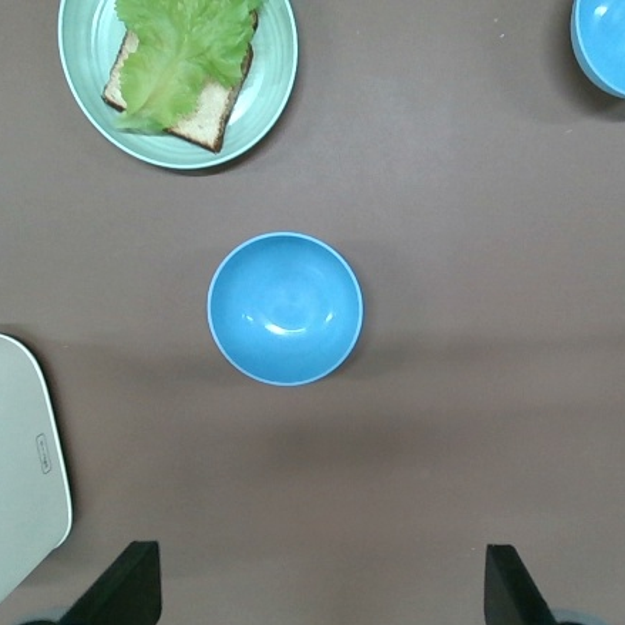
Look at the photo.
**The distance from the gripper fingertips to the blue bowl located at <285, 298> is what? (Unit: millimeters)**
371

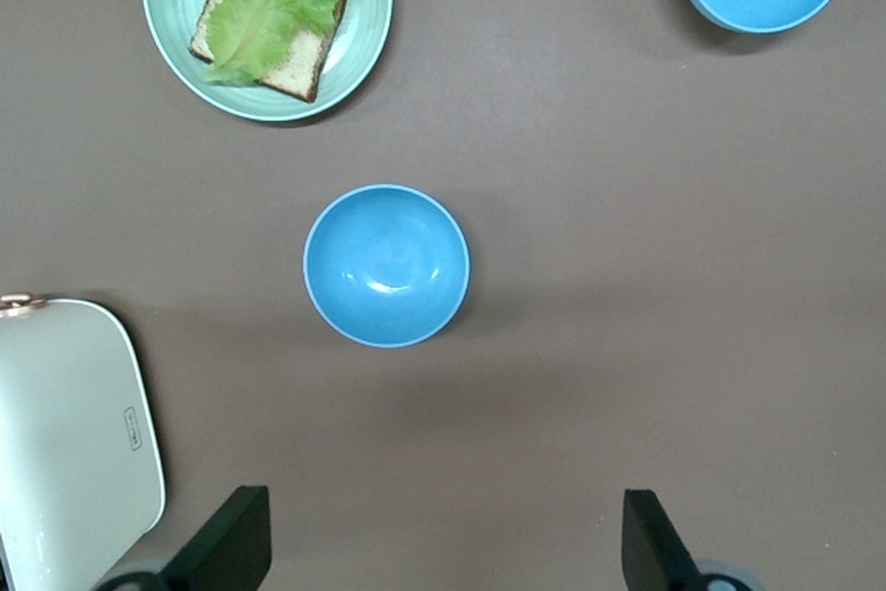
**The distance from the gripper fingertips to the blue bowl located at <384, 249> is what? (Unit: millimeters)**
376

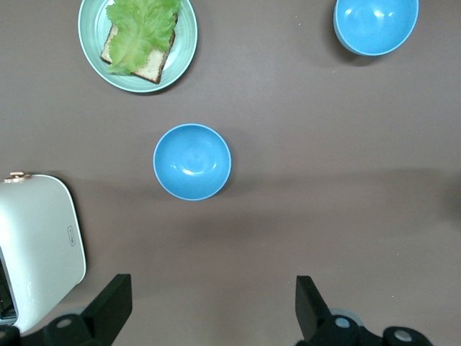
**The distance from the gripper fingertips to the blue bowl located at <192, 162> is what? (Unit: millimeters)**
372

